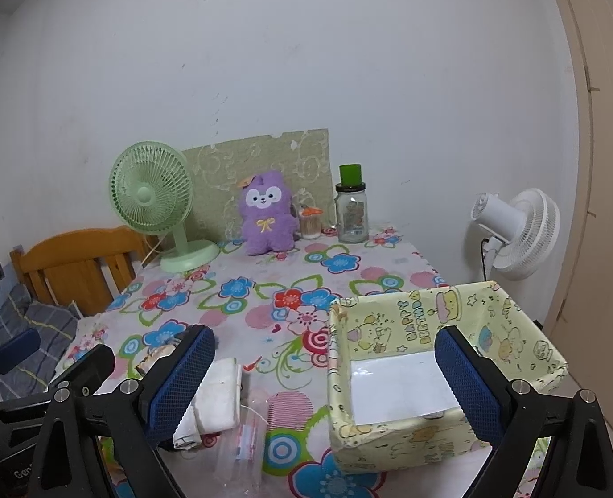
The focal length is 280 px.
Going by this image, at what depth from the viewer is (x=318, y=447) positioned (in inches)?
8.45

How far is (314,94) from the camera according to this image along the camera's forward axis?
2.132 feet

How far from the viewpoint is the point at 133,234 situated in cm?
73.4

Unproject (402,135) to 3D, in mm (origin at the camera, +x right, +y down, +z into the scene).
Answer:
(267, -320, 694)

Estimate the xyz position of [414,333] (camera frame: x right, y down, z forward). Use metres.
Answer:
(0.120, 0.095, 0.280)

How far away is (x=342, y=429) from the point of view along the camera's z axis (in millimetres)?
141

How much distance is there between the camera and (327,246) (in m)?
0.66

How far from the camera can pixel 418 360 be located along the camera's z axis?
0.939ft

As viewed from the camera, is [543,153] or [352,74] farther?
[543,153]

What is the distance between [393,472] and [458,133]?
2.764ft

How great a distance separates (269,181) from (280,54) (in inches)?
14.15

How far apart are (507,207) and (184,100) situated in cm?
94.9

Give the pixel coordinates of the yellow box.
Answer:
(415, 315)

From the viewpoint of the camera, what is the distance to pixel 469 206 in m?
0.77

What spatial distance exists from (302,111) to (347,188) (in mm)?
257

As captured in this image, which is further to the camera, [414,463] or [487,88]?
[487,88]

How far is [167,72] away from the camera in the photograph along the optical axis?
59.6 centimetres

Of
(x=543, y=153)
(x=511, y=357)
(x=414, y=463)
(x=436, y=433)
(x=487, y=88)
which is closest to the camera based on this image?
(x=436, y=433)
